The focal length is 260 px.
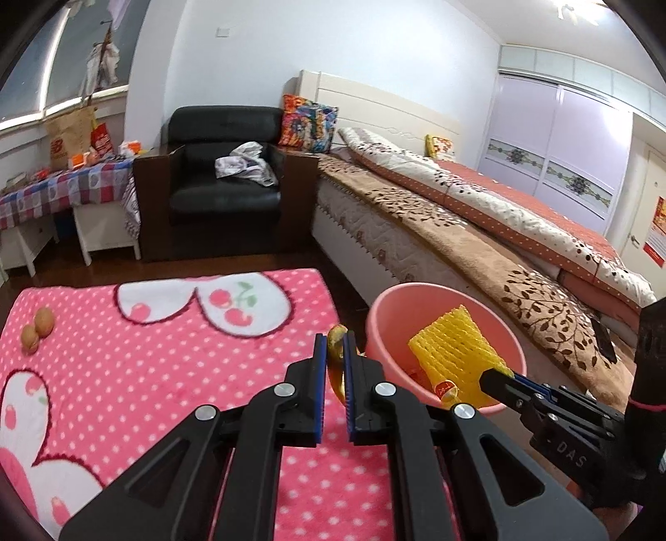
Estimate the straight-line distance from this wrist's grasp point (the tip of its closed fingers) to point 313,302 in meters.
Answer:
0.199

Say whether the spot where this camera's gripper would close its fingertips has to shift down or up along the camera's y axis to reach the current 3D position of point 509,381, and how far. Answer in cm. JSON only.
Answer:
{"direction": "down", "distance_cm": 3.7}

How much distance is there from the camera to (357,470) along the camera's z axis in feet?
0.539

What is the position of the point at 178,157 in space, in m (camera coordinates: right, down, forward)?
(-0.796, -0.601, 1.036)

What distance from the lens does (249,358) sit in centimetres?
24.6

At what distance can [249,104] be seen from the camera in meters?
1.415

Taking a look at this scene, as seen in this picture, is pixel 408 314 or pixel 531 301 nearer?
pixel 408 314

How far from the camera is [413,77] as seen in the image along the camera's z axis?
1.673 metres

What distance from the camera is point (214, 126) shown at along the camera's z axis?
125.1 cm

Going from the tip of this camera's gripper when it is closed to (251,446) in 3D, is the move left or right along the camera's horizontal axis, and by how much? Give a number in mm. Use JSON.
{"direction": "left", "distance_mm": 20}

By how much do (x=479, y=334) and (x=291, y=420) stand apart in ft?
0.519

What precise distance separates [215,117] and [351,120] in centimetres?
95.8

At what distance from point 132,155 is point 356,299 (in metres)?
1.375

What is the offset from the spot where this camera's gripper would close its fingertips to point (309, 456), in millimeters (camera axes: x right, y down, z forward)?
(-20, 115, 41)

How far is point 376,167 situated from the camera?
1209mm

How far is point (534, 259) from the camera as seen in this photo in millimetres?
593

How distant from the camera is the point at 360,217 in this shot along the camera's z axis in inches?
38.14

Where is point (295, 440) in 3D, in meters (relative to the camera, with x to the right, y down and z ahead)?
(-0.011, 0.048, 0.063)

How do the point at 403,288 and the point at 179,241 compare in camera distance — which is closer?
the point at 403,288

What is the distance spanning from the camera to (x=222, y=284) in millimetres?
317

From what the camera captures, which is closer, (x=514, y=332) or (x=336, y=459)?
(x=336, y=459)

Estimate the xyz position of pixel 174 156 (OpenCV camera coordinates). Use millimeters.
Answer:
(-747, -550, 934)

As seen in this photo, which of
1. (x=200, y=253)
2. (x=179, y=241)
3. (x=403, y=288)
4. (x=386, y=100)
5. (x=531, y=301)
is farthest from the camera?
(x=386, y=100)

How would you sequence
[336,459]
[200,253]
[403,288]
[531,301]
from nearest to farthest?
[336,459], [403,288], [531,301], [200,253]

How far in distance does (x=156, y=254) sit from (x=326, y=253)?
87.3 cm

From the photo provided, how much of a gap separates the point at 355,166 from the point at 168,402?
137.9 centimetres

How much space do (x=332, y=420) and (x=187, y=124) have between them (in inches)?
66.80
